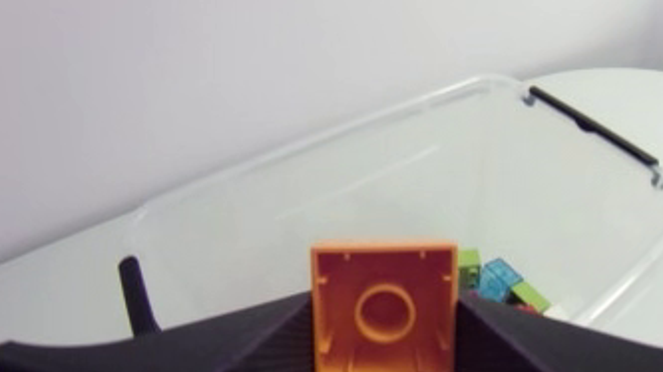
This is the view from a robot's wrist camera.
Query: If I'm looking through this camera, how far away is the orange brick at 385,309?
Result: 9.3 cm
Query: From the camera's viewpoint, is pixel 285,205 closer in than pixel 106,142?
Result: yes
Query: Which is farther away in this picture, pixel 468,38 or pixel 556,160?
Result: pixel 468,38
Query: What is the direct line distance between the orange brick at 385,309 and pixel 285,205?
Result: 19.9 cm
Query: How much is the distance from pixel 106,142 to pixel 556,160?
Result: 45.6 cm
